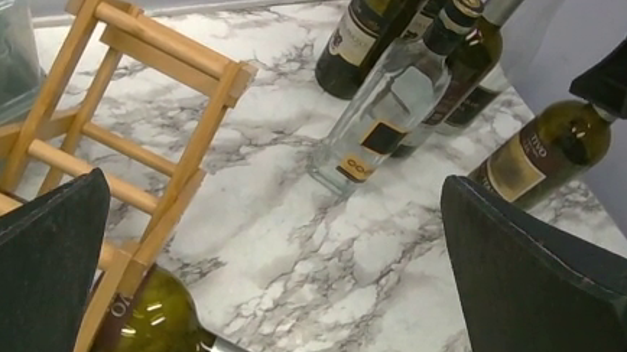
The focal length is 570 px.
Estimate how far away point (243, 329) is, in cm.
52.5
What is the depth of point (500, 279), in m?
0.11
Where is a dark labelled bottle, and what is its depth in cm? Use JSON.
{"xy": [473, 59], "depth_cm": 58.6}
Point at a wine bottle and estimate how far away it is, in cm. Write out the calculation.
Location: (565, 139)
Opposite edges: (524, 125), (568, 180)
Size in the image = sqrt((568 - 524)**2 + (180 - 125)**2) = 70 px
Real size ~ 7.0 cm
Distance = focal length * real size / size in the image = 570 * 7.0 / 70 = 57.0 cm
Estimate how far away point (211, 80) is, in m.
0.40
